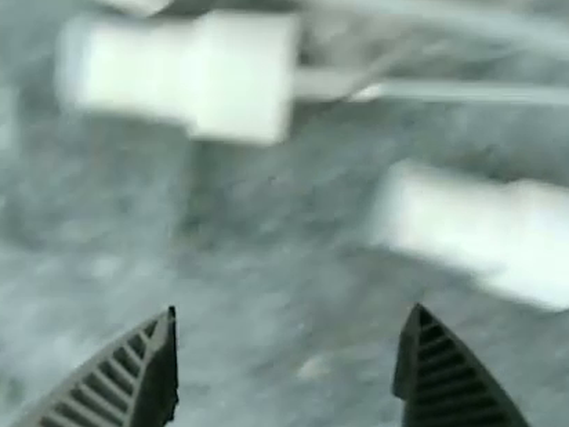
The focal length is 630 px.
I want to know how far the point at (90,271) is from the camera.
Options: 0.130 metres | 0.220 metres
0.130 metres
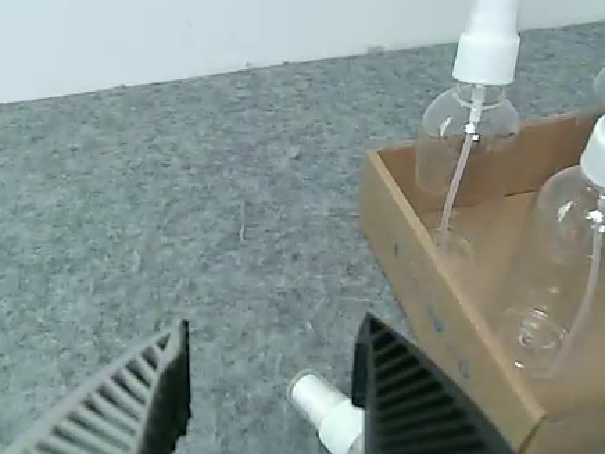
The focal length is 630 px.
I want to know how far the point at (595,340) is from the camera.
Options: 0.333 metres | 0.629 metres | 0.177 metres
0.333 metres
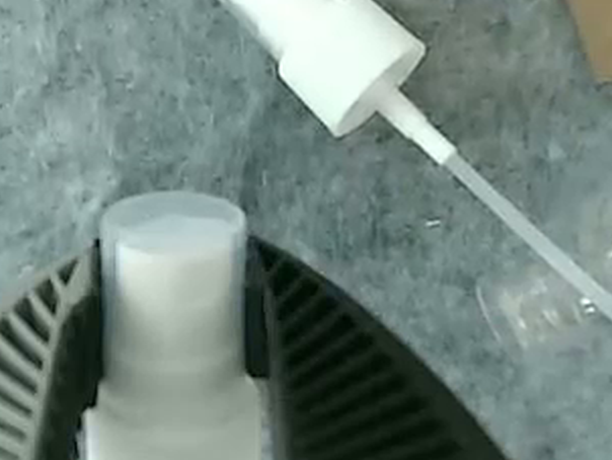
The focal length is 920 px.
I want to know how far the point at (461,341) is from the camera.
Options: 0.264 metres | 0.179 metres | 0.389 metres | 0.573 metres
0.179 metres
